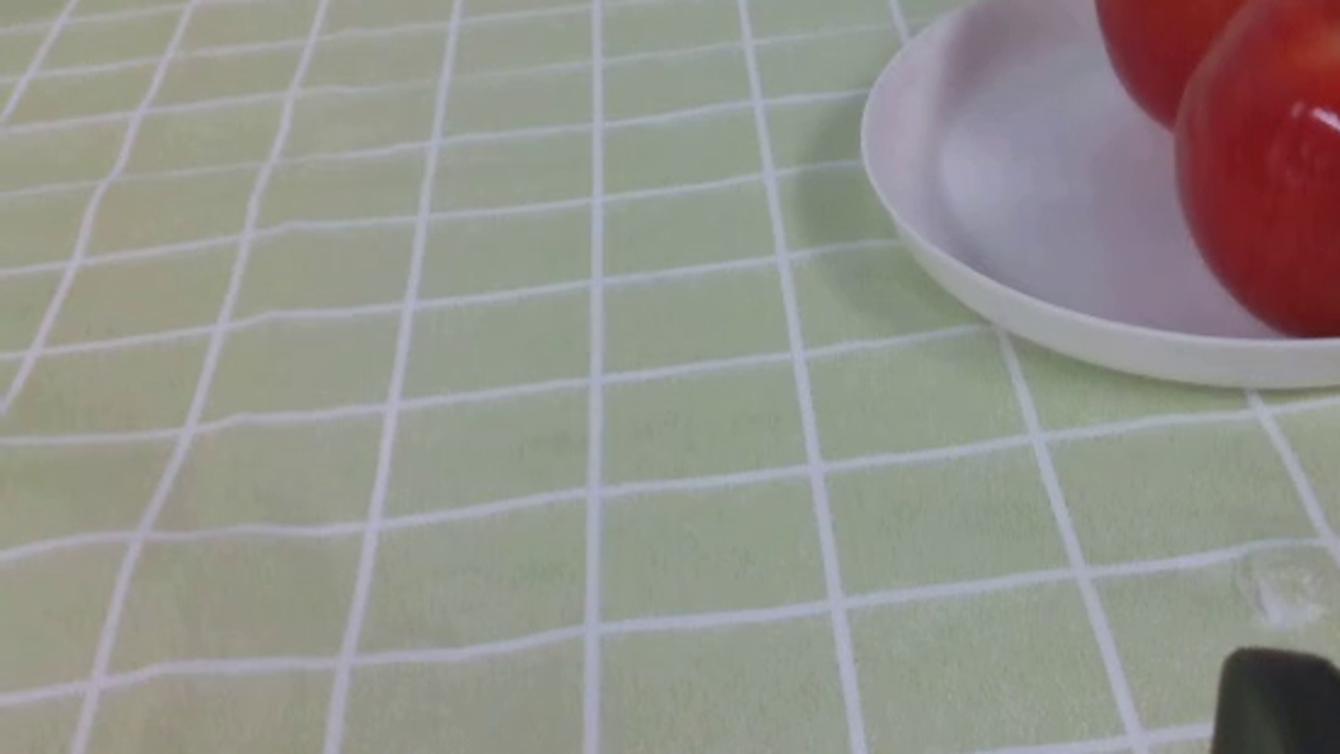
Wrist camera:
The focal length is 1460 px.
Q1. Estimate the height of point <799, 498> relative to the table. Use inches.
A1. 0.0 in

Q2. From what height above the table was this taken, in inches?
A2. 8.6 in

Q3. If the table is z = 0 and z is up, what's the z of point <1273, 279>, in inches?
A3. 1.2 in

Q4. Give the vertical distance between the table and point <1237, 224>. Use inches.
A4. 1.5 in

